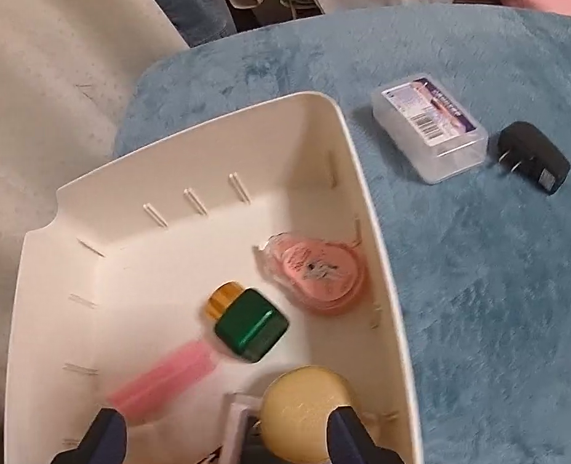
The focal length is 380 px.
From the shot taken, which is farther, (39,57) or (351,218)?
(39,57)

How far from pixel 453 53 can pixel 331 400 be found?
0.359 metres

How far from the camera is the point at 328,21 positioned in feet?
1.372

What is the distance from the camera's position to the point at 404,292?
0.786 feet

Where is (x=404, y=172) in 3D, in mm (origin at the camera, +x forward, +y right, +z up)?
(285, 92, 49)

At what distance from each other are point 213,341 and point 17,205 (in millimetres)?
225

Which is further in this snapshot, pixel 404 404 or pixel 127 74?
pixel 127 74

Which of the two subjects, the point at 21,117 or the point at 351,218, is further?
the point at 21,117

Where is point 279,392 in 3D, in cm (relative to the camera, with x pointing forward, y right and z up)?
(18.4, -0.2, -8.2)

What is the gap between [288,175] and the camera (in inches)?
11.13

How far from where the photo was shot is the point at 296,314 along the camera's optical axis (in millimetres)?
247

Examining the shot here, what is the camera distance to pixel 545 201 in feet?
0.800

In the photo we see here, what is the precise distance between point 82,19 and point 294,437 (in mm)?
540

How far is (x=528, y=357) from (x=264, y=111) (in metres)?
0.225

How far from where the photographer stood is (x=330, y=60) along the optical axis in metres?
0.375

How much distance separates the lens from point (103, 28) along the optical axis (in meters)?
0.435

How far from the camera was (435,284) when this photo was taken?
0.237 meters
